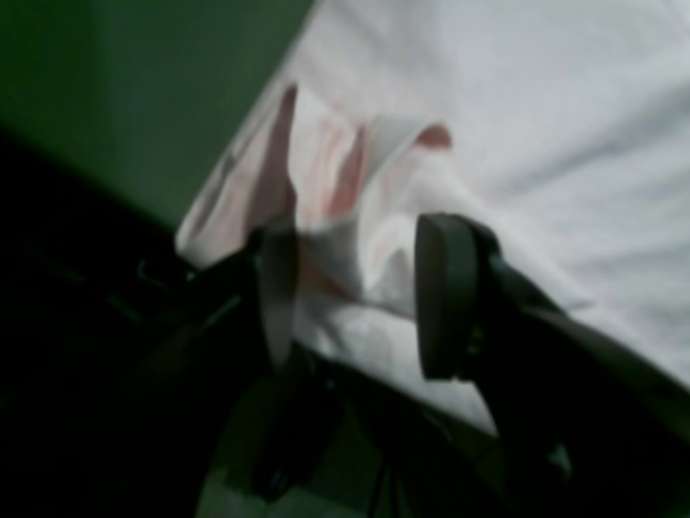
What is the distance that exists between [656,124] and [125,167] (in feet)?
0.87

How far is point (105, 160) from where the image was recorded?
0.15 m

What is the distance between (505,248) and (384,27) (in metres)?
0.12

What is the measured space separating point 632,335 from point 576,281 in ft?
0.19

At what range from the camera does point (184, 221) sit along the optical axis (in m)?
0.16

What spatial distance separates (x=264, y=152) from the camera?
6.38 inches

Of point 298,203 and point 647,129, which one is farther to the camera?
point 647,129

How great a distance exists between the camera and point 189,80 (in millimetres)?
152

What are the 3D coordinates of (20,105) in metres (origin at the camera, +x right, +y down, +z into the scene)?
(-0.113, -0.053, 0.139)

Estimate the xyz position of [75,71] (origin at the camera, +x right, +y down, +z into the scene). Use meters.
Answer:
(-0.096, -0.067, 0.143)

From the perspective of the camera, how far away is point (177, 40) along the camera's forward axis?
5.90 inches

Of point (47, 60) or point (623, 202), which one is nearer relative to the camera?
point (47, 60)

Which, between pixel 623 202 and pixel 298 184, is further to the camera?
pixel 623 202

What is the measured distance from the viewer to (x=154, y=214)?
15.4 centimetres

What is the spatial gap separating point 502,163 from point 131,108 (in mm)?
161

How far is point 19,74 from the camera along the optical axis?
13.8 cm

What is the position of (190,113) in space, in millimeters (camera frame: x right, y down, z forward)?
(-60, -56, 154)

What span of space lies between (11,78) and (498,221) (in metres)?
0.20

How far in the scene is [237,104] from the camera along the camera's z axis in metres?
0.16

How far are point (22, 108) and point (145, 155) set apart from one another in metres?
0.04

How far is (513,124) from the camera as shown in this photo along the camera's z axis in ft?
0.61
